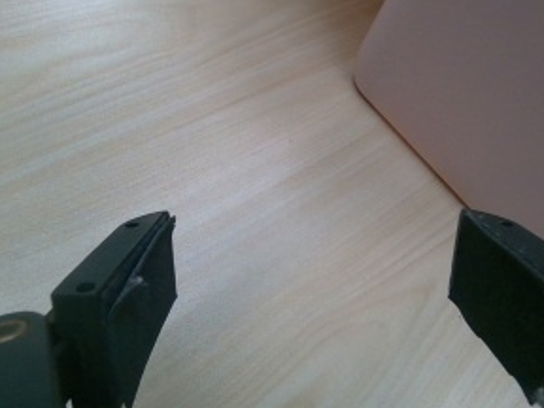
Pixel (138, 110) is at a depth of 8 inches.
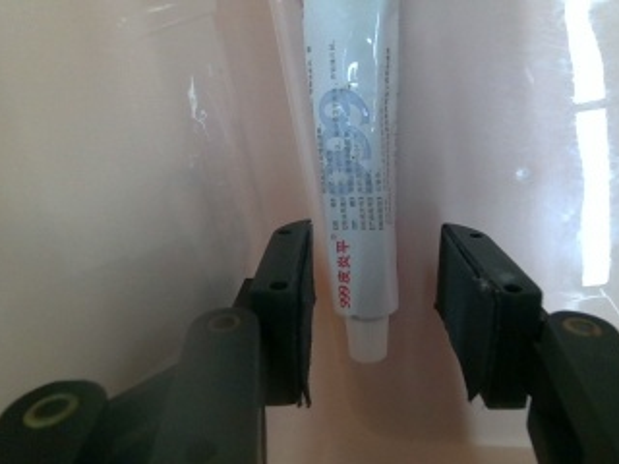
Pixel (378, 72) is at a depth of 4 inches.
